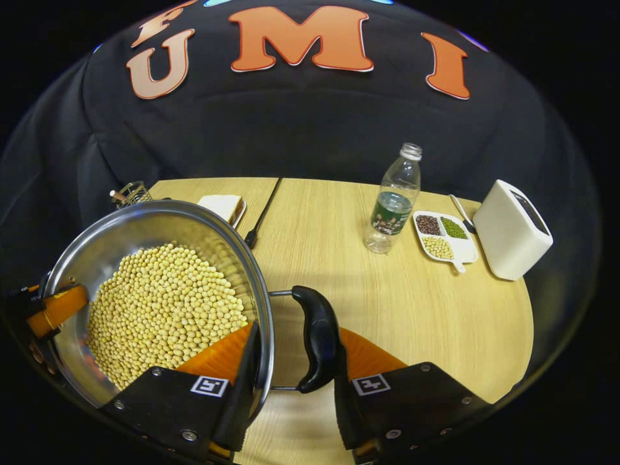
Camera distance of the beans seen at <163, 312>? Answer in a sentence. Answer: The camera sees the beans seen at <163, 312> at a depth of 13.7 centimeters.
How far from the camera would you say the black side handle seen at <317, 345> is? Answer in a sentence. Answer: The black side handle seen at <317, 345> lies at roughly 9.7 centimeters from the camera.
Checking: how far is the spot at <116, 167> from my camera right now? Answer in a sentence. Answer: Looking through the camera, the spot at <116, 167> is about 42.3 centimeters away.
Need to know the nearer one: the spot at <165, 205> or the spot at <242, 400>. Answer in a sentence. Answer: The nearer to the camera, of the spot at <165, 205> and the spot at <242, 400>, is the spot at <242, 400>.
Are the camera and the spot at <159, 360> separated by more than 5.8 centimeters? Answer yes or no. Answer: yes
